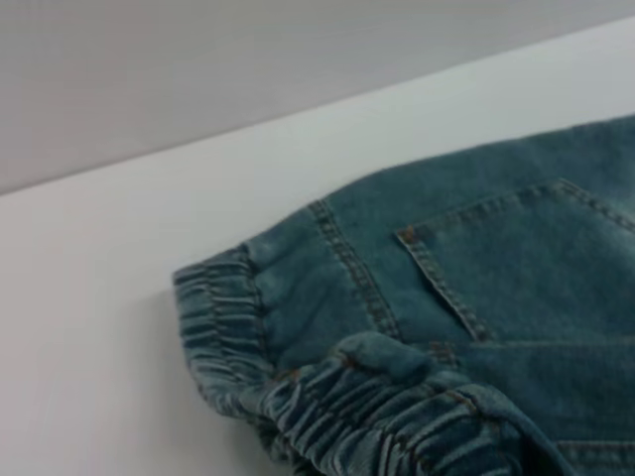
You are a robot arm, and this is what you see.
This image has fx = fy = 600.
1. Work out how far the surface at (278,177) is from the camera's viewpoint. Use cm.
Around 39.8 cm
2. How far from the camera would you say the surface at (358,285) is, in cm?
Around 32.8 cm
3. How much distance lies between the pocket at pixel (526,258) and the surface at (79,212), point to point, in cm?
Around 27.0 cm
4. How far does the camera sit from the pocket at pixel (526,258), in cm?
Around 33.9 cm
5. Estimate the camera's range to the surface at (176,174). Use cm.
Around 40.0 cm
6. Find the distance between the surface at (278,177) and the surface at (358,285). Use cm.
Around 10.8 cm
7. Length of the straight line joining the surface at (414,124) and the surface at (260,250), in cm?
Around 15.7 cm
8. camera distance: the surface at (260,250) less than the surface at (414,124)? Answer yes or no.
Yes
